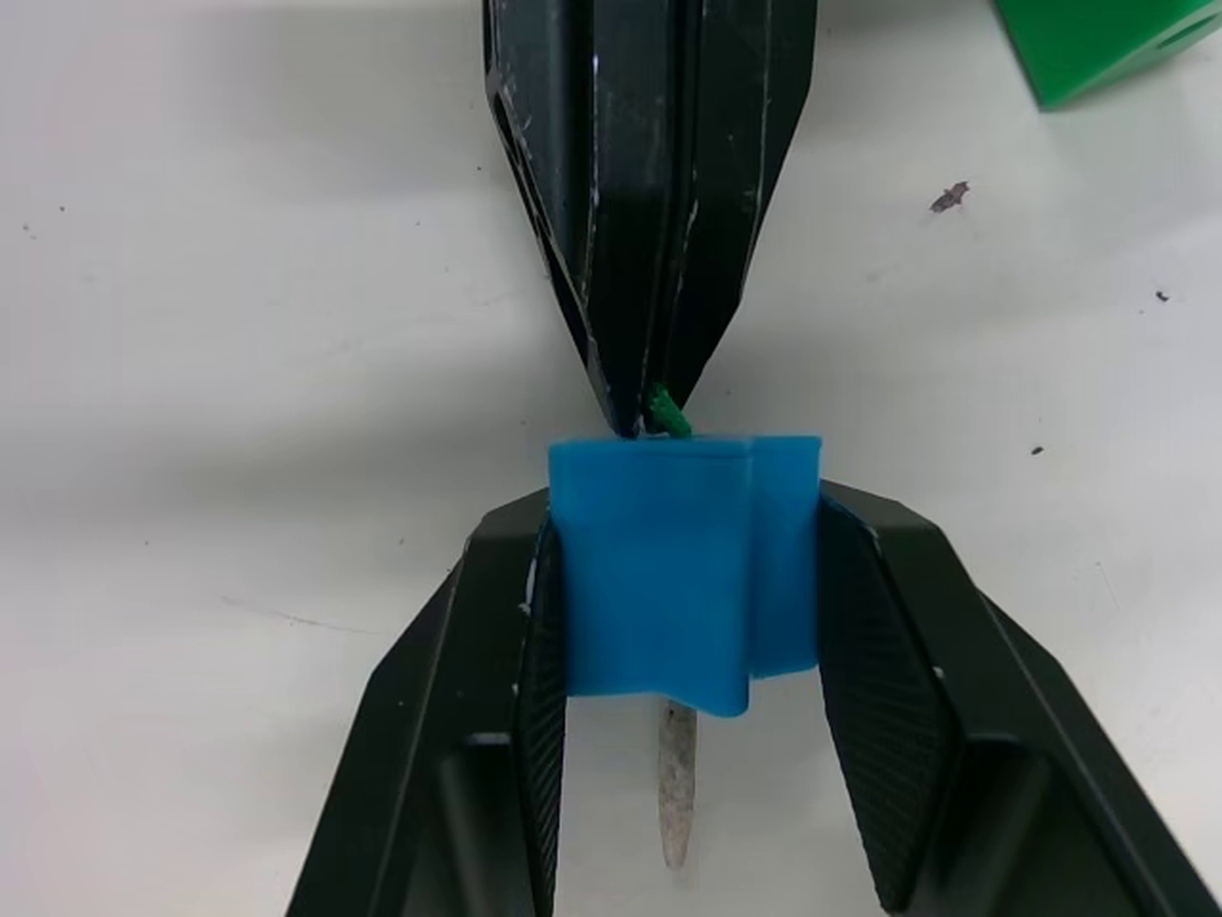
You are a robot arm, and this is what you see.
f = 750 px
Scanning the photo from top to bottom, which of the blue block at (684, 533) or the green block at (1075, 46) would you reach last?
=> the blue block
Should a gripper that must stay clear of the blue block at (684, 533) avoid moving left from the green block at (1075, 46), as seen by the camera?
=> yes
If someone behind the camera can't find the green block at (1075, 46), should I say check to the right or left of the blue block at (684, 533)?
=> right
